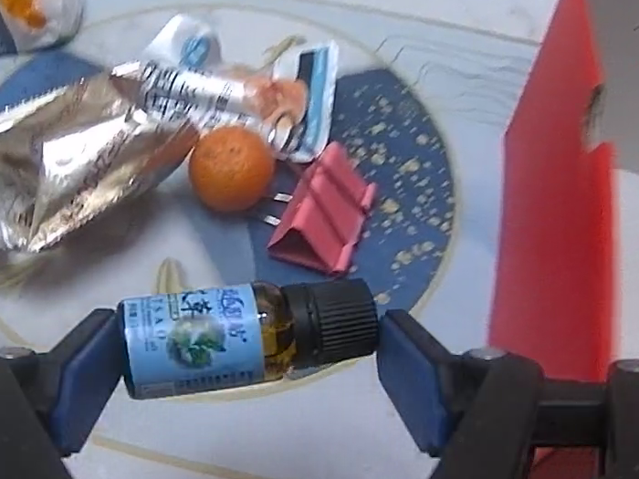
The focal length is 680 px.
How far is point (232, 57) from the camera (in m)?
0.378
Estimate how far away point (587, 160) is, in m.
0.196
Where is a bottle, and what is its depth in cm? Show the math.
Pixel: (220, 338)
Edges: (126, 350), (378, 318)
Size in pixels = √((378 - 126)² + (350 - 318)²) = 254 px
True size ≈ 5.3 cm
Depth = focal length × true size / size in pixels = 680 × 5.3 / 254 = 14.2 cm
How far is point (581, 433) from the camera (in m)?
0.084
